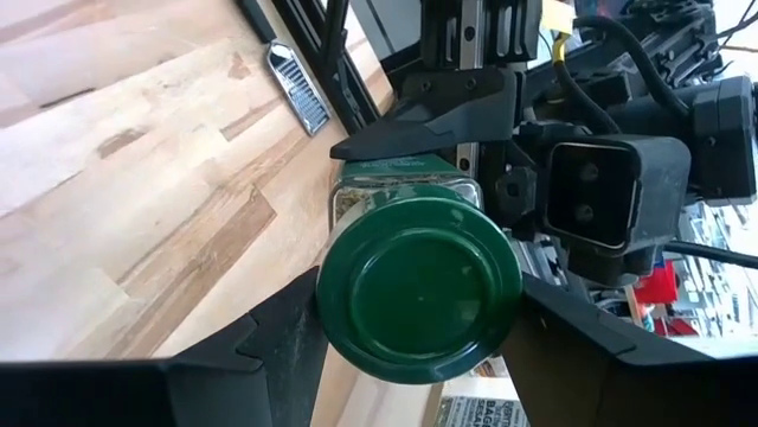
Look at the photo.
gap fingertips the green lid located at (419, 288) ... 2.7 centimetres
